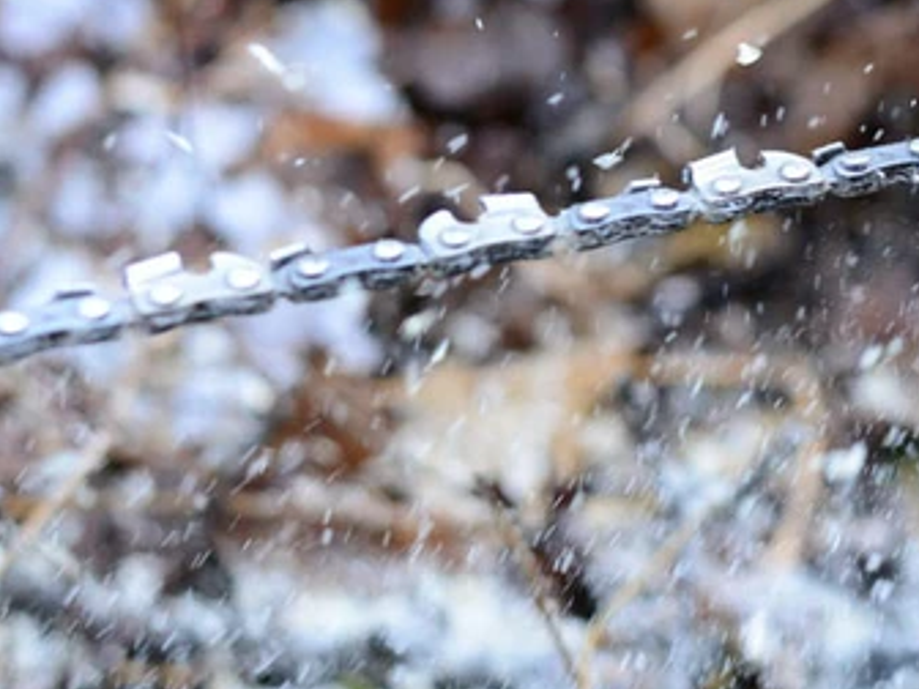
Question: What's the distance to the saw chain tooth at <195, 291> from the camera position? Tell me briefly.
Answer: It's 405 mm away.

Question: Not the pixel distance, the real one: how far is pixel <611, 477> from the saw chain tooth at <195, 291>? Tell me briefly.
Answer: About 199 mm, straight-line.

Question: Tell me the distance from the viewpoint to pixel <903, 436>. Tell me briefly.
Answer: It's roughly 599 mm from the lens.

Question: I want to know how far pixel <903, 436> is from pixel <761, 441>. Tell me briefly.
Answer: Estimated: 28 mm.

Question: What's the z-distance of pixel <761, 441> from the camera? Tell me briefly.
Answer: Roughly 593 mm from the viewpoint.

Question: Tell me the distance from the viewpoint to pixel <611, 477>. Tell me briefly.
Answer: Roughly 592 mm.

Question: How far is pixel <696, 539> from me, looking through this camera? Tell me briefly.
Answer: It's about 564 mm away.

